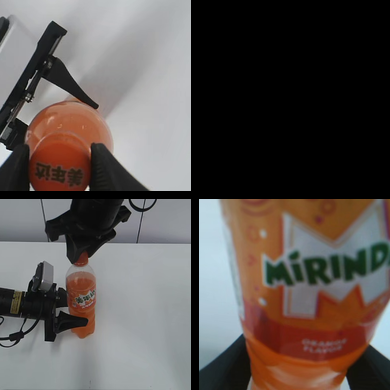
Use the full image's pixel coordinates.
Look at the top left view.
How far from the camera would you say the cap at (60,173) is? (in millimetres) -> Approx. 107 millimeters
